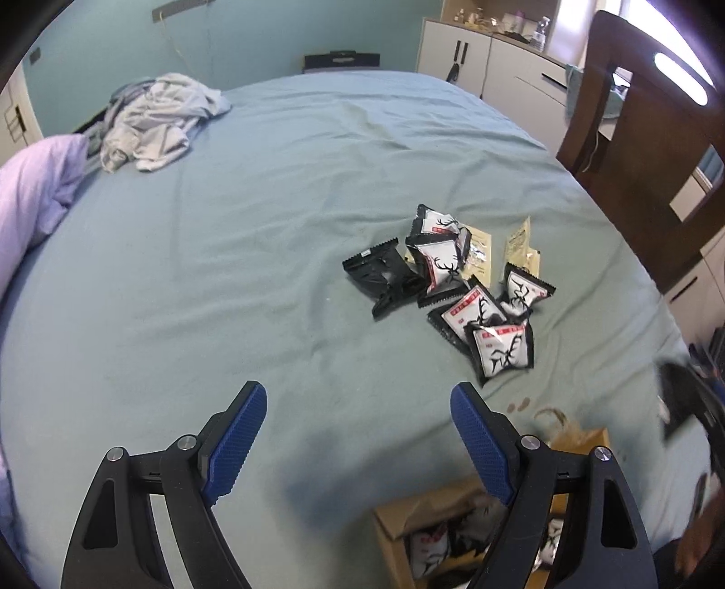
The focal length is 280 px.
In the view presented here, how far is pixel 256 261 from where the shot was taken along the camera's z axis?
0.258 metres

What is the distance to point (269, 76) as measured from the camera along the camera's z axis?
1.059m

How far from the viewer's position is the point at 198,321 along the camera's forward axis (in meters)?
0.224

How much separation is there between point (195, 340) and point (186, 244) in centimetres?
12.1

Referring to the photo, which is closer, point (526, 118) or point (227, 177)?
point (227, 177)

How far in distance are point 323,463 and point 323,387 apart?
0.059 meters

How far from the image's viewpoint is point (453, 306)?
228 millimetres

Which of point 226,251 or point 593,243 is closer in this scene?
point 226,251

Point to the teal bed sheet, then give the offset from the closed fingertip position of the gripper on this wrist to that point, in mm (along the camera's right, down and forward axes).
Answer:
(272, 226), offset (-93, -122, 150)

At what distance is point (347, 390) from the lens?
20.8 centimetres

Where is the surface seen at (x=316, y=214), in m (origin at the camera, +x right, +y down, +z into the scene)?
(-0.047, -0.104, 0.292)

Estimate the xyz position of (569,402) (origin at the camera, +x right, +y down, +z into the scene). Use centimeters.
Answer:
(20.9, 9.3, 21.0)

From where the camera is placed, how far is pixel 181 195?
0.306 meters

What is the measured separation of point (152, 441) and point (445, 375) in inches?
10.14

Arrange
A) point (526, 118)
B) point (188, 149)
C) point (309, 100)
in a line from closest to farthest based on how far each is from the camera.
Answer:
point (188, 149), point (309, 100), point (526, 118)

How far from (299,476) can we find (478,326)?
0.595ft

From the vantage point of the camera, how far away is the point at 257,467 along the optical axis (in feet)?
0.571

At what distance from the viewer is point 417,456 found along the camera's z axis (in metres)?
0.186
